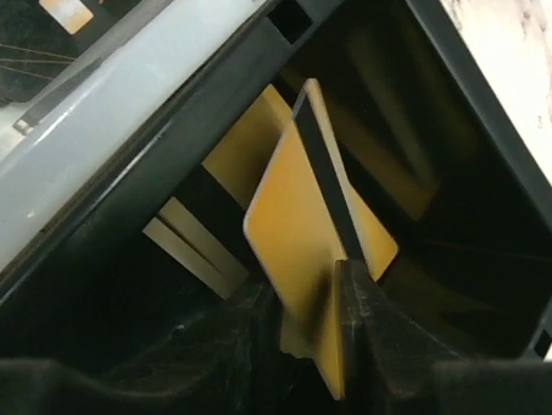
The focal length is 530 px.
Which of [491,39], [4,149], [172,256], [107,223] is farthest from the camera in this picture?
[491,39]

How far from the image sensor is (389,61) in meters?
0.126

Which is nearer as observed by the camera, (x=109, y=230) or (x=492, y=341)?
(x=109, y=230)

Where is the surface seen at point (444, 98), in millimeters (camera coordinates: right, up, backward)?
(41, 27, -125)

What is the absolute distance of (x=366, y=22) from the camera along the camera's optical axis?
12.0cm

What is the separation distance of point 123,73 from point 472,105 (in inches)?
3.12

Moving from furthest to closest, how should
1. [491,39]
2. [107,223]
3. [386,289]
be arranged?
[491,39] > [386,289] > [107,223]

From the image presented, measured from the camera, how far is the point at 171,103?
0.293 feet

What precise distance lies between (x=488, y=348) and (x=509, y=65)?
15.8cm

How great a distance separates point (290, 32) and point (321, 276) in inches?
2.49

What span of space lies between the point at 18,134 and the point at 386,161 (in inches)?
4.05

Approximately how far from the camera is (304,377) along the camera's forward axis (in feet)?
0.596

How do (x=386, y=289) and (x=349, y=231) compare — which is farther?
(x=386, y=289)

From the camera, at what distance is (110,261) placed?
86mm

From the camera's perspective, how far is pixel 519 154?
13.0 centimetres

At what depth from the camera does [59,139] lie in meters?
0.081

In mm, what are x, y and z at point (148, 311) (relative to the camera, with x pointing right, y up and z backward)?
(-38, -31, -163)

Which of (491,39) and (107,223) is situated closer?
(107,223)

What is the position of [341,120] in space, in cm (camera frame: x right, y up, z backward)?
(2.0, 2.6, -15.8)

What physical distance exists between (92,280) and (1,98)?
0.268 feet

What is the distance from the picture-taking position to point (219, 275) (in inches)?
6.76

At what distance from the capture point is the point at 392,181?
0.556 feet

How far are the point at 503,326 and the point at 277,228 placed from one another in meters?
0.075
